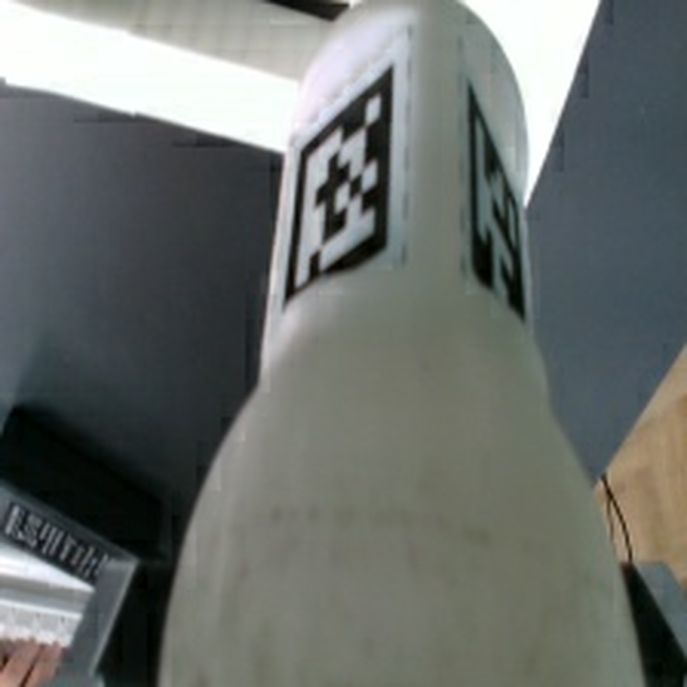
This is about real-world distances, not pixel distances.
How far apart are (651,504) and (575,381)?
5.984ft

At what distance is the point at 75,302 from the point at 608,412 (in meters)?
0.355

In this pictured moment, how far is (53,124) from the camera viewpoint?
0.241 meters

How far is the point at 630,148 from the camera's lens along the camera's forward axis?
247 mm

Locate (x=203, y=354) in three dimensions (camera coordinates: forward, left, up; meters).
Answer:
(0.317, 0.095, -0.006)

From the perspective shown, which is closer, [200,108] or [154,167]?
[200,108]

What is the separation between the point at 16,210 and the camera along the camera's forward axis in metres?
0.265

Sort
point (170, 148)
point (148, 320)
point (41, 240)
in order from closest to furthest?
point (170, 148) → point (41, 240) → point (148, 320)

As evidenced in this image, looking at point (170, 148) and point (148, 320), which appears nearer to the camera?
point (170, 148)

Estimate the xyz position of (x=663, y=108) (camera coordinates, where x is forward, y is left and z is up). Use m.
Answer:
(0.236, -0.153, 0.063)

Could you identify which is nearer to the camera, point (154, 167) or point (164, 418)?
point (154, 167)

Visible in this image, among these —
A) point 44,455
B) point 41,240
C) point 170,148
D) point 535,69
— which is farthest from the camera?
point 44,455

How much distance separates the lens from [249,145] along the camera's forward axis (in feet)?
0.807

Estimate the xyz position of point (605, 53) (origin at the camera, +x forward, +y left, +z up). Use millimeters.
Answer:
(224, -119, 74)

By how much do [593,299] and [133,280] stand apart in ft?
0.902

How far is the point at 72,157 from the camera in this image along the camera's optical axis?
0.250m

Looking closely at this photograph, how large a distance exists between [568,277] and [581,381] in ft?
0.202

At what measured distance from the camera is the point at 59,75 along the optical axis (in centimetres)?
19.3

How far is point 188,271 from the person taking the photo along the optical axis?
0.284 metres

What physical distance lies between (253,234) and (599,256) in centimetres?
19.7

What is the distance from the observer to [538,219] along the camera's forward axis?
0.875 ft

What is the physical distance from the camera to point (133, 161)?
0.250 meters
